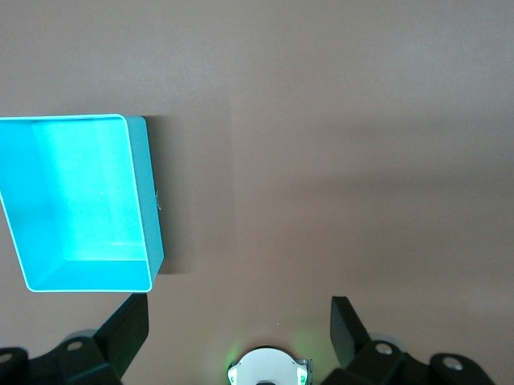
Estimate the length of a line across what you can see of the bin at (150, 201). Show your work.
True span ≈ 33.3 cm
Edge pixels: (78, 116), (84, 291)
Span in the image = √((84 − 78)² + (291 − 116)²) = 175 px
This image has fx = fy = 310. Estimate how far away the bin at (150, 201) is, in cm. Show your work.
Depth = focal length × true span / span in the image = 310 × 33.3 / 175 = 59.0 cm
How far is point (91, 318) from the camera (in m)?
0.721
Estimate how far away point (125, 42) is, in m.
0.539
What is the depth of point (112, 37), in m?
0.537
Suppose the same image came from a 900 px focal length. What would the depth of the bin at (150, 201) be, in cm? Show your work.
Depth = focal length × true span / span in the image = 900 × 33.3 / 175 = 171.3 cm
